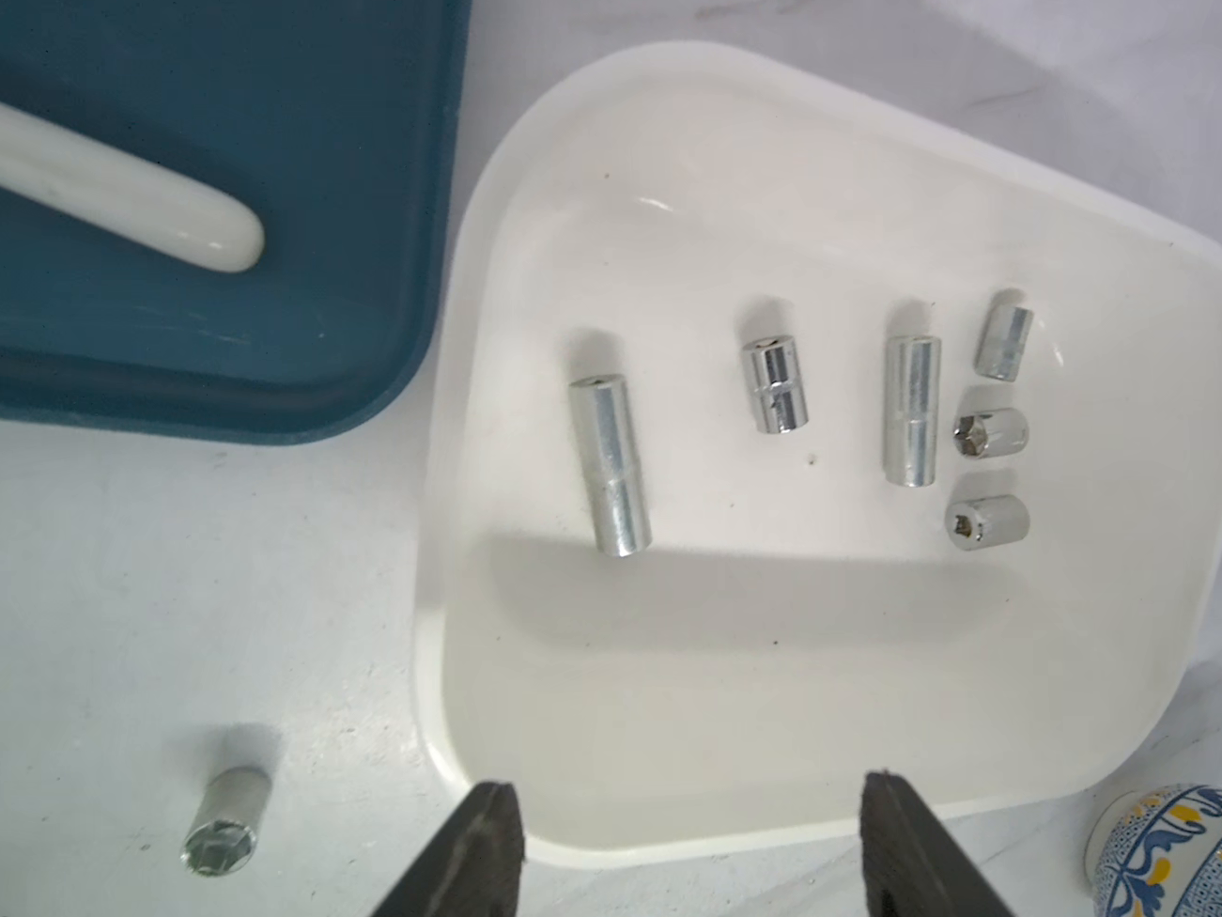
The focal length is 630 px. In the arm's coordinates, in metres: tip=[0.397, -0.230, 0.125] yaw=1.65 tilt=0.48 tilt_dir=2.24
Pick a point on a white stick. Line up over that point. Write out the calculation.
White stick: at (6, 132)
Where the gripper would land: (527, 554)
Gap right in the picture ≈ -0.096 m
Gap up in the picture ≈ 0.098 m
Picture right, in the arm's axes = (cos(yaw), sin(yaw)) = (cos(1.65), sin(1.65)) = (-0.079, 0.997)
Picture up, in the arm's axes = (-sin(yaw), cos(yaw)) = (-0.997, -0.079)
Move = gap right × picture right + gap up × picture up = -0.096 × (-0.079, 0.997) + 0.098 × (-0.997, -0.079) = (-0.090, -0.103) m
Goal = tip + move = (0.397, -0.230) + (-0.090, -0.103) = (0.307, -0.333) m
Distance to move = √((-0.090)² + (-0.103)²) = 0.137 m
Lined up before moving (within 0.02 m)? 0.137 ≥ 0.02, so no
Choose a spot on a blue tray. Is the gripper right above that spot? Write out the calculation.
Blue tray: at (34, 290)
Where the gripper would land: (527, 554)
Gap right in the picture ≈ -0.102 m
Gap up in the picture ≈ 0.071 m
Picture right, in the arm's axes = (cos(yaw), sin(yaw)) = (cos(1.65), sin(1.65)) = (-0.079, 0.997)
Picture up, in the arm's axes = (-sin(yaw), cos(yaw)) = (-0.997, -0.079)
Move = gap right × picture right + gap up × picture up = -0.102 × (-0.079, 0.997) + 0.071 × (-0.997, -0.079) = (-0.063, -0.107) m
Goal = tip + move = (0.397, -0.230) + (-0.063, -0.107) = (0.334, -0.337) m
Distance to move = √((-0.063)² + (-0.107)²) = 0.124 m
Lined up (within 0.02 m)? 0.124 ≥ 0.02, so no
